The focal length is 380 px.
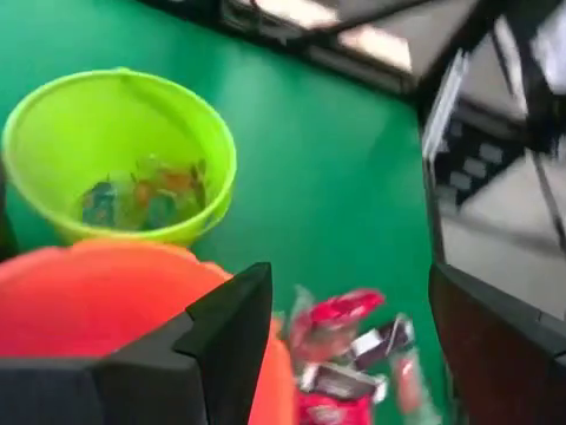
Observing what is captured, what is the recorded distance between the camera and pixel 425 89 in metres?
0.585

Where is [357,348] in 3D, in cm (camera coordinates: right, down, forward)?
(7.1, 12.9, 35.7)

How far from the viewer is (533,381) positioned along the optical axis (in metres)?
0.058

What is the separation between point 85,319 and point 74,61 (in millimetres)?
330

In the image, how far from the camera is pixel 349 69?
22.91 inches

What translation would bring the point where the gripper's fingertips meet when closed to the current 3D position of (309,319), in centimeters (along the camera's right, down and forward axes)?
(0.4, 7.9, 24.6)

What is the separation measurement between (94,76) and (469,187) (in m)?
0.670

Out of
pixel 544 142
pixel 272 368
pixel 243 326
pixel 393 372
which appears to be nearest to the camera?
pixel 243 326

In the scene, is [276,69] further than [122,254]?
Yes

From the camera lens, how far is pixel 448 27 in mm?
544

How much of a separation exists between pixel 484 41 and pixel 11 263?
575 millimetres

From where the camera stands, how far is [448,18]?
54.6cm

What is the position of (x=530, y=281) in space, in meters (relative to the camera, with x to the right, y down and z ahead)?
(1.181, 0.331, 1.710)

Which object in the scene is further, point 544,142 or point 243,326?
point 544,142

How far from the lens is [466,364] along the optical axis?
8.0cm

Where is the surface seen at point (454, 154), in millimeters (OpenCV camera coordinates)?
(312, -106, 668)

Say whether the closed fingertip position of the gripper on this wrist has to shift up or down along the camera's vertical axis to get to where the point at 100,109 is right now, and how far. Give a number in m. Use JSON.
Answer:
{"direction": "up", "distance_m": 0.103}

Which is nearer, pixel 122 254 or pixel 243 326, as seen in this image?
pixel 243 326

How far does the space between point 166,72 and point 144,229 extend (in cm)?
22.9

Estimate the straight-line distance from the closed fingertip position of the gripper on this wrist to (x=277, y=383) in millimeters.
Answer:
128

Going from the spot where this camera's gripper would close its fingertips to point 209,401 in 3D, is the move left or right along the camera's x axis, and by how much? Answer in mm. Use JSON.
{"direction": "left", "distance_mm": 33}

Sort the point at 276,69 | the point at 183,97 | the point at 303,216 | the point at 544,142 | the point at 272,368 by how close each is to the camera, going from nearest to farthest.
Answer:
the point at 272,368 < the point at 183,97 < the point at 303,216 < the point at 276,69 < the point at 544,142

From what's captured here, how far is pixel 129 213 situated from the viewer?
1.146ft

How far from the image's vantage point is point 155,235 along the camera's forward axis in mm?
249

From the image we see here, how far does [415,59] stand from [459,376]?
636 mm

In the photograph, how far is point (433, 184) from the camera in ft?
1.721

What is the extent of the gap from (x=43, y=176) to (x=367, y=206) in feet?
1.076
